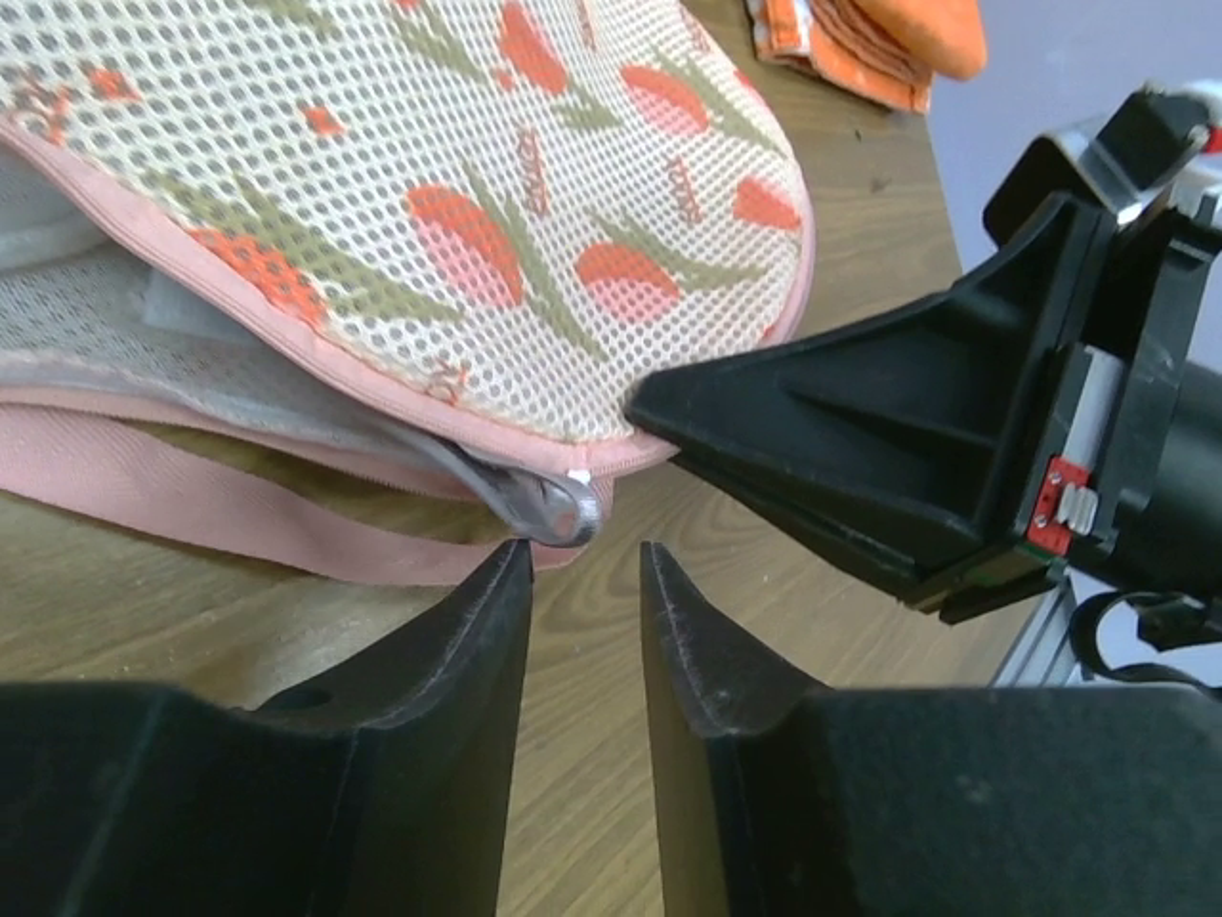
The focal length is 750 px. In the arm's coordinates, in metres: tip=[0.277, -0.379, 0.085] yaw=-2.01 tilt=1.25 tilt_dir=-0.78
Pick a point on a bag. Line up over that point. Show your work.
Bag: at (379, 239)
Going straight down, the gripper lands at: (411, 581)
Error right in the picture ≈ -0.047 m
Error up in the picture ≈ 0.053 m
Picture right, in the arm's axes = (cos(yaw), sin(yaw)) = (cos(-2.01), sin(-2.01)) = (-0.425, -0.905)
Picture up, in the arm's axes = (-sin(yaw), cos(yaw)) = (0.905, -0.425)
Move = error right · picture right + error up · picture up = -0.047 · (-0.425, -0.905) + 0.053 · (0.905, -0.425) = (0.068, 0.020) m
New position = tip + move = (0.277, -0.379) + (0.068, 0.020) = (0.345, -0.359) m
Length of the move = √(0.068² + 0.020²) = 0.071 m
Lined up before moving (within 0.02 m)? 0.071 ≥ 0.02, so no
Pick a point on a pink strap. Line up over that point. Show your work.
Pink strap: at (83, 463)
Going straight down, the gripper lands at: (411, 581)
Error right in the picture ≈ -0.076 m
Error up in the picture ≈ 0.018 m
Picture right, in the arm's axes = (cos(yaw), sin(yaw)) = (cos(-2.01), sin(-2.01)) = (-0.425, -0.905)
Picture up, in the arm's axes = (-sin(yaw), cos(yaw)) = (0.905, -0.425)
Move = error right · picture right + error up · picture up = -0.076 · (-0.425, -0.905) + 0.018 · (0.905, -0.425) = (0.049, 0.061) m
New position = tip + move = (0.277, -0.379) + (0.049, 0.061) = (0.326, -0.318) m
Length of the move = √(0.049² + 0.061²) = 0.078 m
Lined up before moving (within 0.02 m)? 0.078 ≥ 0.02, so no
